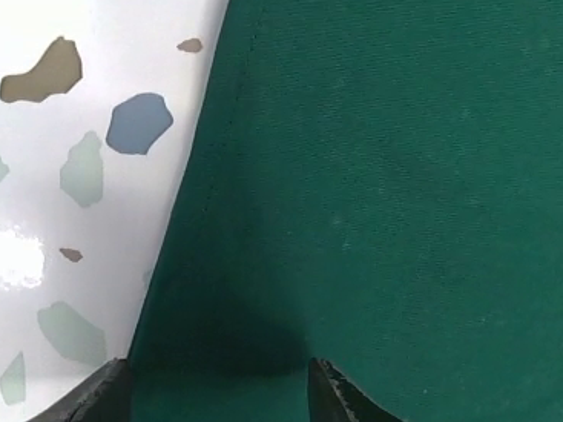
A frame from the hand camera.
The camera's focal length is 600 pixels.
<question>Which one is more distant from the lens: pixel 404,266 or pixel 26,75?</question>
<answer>Pixel 404,266.</answer>
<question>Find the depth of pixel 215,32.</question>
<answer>13.2 cm.</answer>
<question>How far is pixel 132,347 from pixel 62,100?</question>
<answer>6.2 cm.</answer>
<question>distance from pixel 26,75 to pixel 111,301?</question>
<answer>5.5 cm.</answer>
